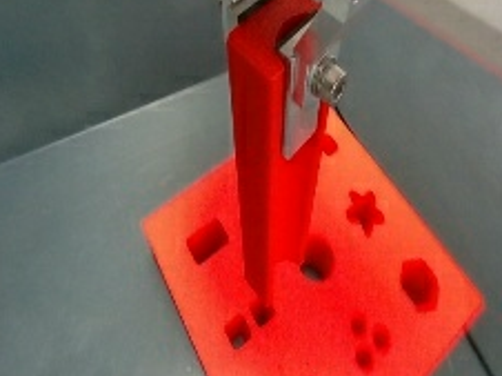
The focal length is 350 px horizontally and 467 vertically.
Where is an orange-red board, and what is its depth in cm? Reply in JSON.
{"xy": [376, 303], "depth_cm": 30.6}
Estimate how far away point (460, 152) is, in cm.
35.9
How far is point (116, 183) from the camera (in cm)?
40.8
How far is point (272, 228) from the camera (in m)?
0.184
